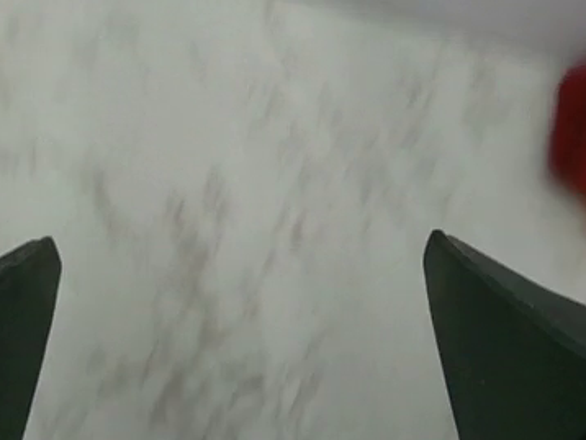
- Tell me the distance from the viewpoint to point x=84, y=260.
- around 19.9 in
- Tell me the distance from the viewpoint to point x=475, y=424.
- around 4.9 in
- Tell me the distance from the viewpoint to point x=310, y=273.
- around 23.2 in
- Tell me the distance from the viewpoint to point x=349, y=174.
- around 25.2 in
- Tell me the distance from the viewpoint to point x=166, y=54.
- around 23.4 in
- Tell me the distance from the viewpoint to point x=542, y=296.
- around 4.3 in
